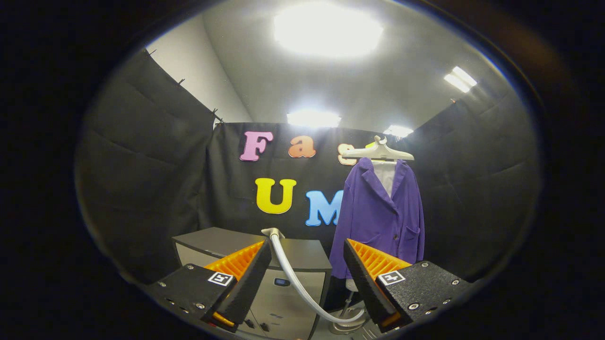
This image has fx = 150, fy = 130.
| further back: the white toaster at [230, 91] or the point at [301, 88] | Not in this picture. |
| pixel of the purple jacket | [382, 212] |
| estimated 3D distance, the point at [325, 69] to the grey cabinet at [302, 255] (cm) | 248.0 |
